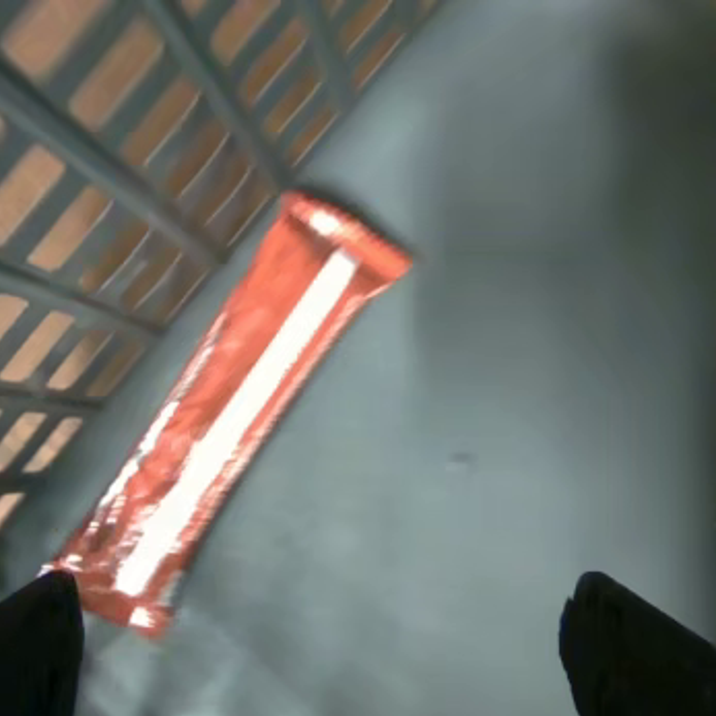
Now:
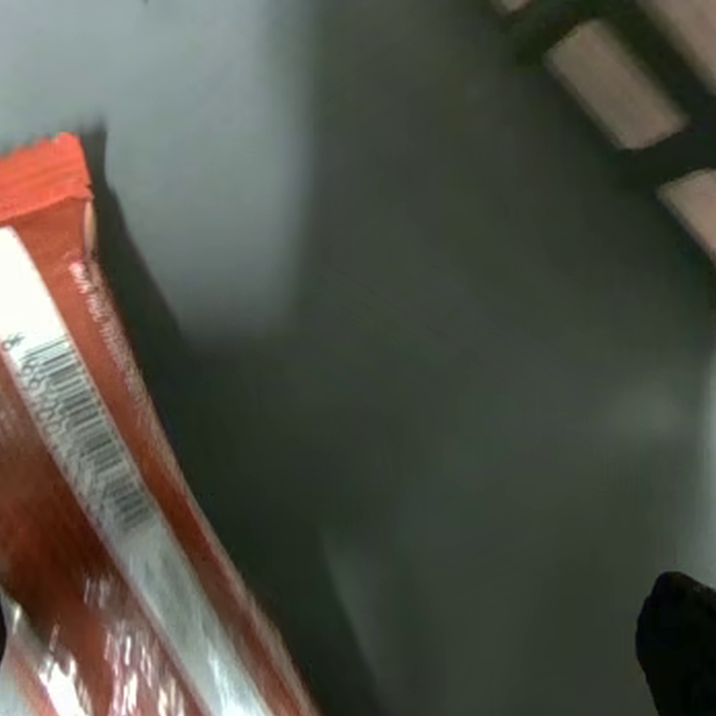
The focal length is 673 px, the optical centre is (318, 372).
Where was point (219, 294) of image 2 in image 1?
[584, 215]
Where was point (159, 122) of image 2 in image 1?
[545, 134]
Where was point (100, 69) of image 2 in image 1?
[514, 113]
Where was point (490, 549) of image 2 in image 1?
out of view
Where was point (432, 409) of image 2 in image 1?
[713, 266]
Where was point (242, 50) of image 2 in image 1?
[585, 90]
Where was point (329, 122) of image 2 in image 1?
[636, 118]
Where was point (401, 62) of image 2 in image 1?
[676, 78]
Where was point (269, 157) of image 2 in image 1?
[604, 142]
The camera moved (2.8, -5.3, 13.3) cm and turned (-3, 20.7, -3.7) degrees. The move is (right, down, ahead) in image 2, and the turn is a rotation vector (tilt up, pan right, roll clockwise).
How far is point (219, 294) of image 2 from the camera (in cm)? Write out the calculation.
Match in image 1: (584, 215)
Lens distortion: small
Corrected for the turn = (584, 215) rotated by (3, -20.7, 3.7) degrees = (340, 199)
Shift in x = 340 - 219 = 121 px
Pixels from centre = 340 - 318 = 22 px
Depth = (focal length · move right - pixels from centre · move ahead) / shift = (673 · 2.8 - 22 · 13.3) / 121 = (1884.4 - 292.6) / 121 = 1591.8 / 121 = 13.2 cm
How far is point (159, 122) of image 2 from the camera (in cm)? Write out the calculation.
Match in image 1: (545, 134)
Lens distortion: small
Corrected for the turn = (545, 134) rotated by (3, -20.7, 3.7) degrees = (311, 115)
Shift in x = 311 - 159 = 152 px
Pixels from centre = 311 - 318 = -7 px
Depth = (focal length · move right - pixels from centre · move ahead) / shift = (673 · 2.8 - (-7) · 13.3) / 152 = (1884.4 - (-93.1)) / 152 = 1977.5 / 152 = 13.0 cm
